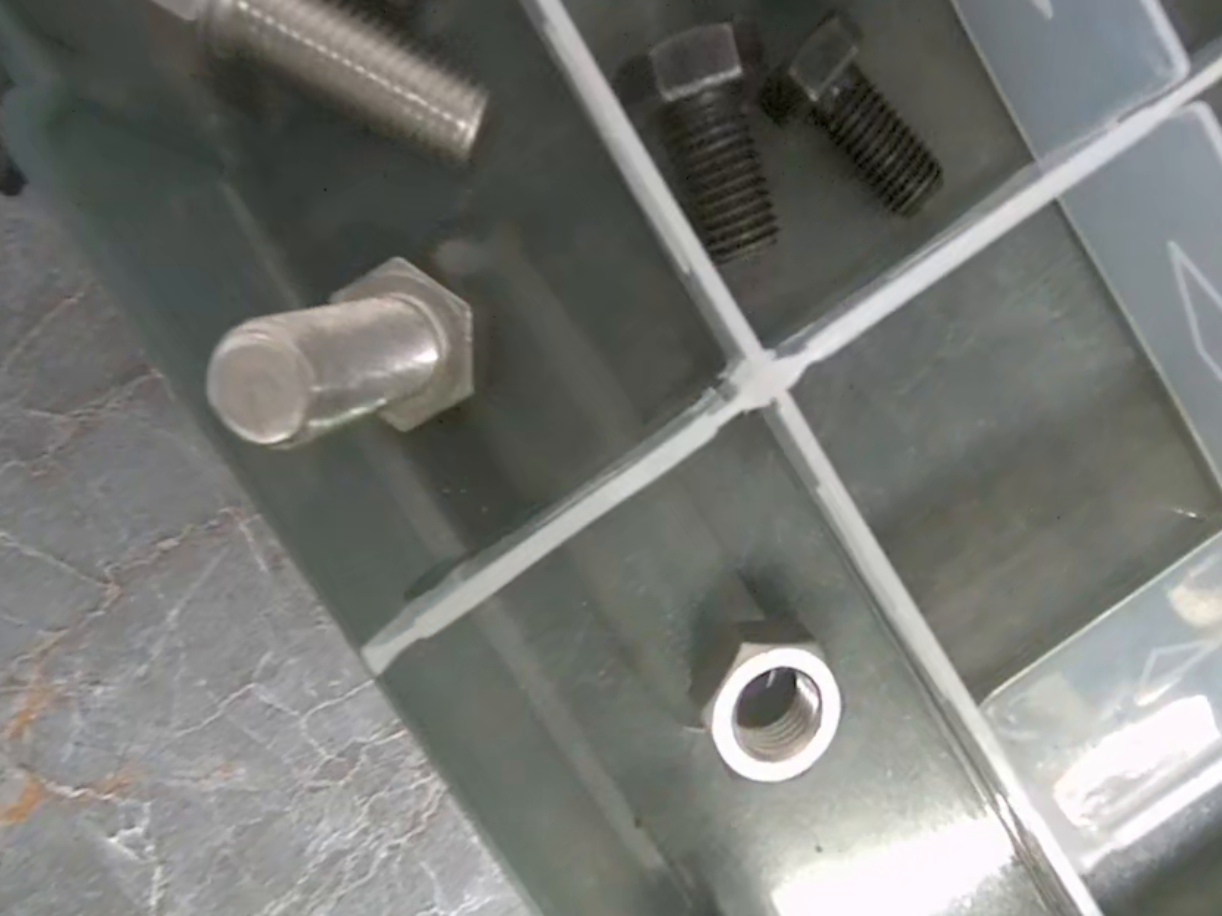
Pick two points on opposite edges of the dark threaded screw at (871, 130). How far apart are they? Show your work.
Actual size: about 3.2 cm
Opposite edges: (794, 53), (935, 193)
Size in pixels = sqrt((935 - 794)^2 + (193 - 53)^2) = 199 px
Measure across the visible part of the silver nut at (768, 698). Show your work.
Actual size: about 2.5 cm
Opposite edges: (750, 624), (789, 778)
Size in pixels = sqrt((789 - 750)^2 + (778 - 624)^2) = 159 px
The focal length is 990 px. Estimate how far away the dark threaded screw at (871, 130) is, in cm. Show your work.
Depth = focal length * actual size / size in pixels = 990 * 3.2 / 199 = 15.9 cm
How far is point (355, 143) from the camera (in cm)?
16.3
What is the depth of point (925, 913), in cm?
18.8
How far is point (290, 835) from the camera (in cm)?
17.9
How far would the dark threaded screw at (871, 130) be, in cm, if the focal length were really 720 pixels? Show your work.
Depth = focal length * actual size / size in pixels = 720 * 3.2 / 199 = 11.6 cm
